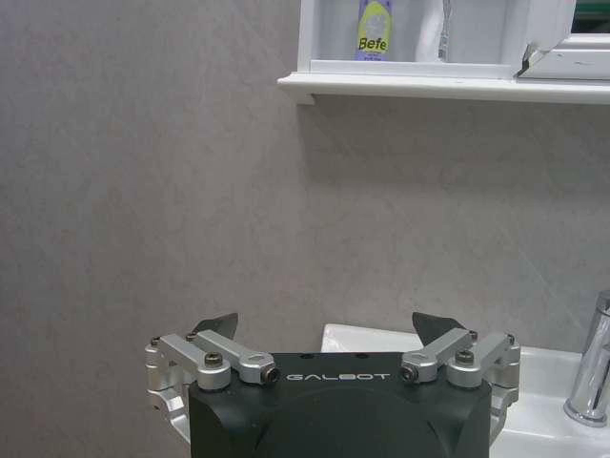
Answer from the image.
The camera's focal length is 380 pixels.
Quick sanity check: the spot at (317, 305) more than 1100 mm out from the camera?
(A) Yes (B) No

B

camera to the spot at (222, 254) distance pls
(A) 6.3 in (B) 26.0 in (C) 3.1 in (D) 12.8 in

B

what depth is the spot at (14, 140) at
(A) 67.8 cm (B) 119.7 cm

A

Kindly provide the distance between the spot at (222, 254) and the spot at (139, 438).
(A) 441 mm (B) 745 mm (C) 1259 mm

A

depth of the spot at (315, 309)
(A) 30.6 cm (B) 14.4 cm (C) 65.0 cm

C

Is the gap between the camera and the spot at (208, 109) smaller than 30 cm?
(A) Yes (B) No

B

